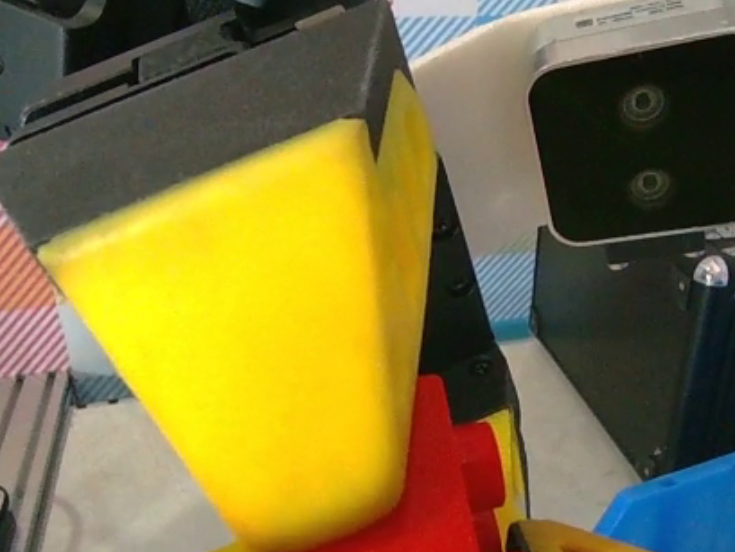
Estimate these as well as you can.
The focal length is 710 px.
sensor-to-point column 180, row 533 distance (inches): 21
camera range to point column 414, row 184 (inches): 3
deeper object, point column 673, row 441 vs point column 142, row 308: point column 673, row 441
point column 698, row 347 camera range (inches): 18
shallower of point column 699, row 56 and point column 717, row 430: point column 699, row 56
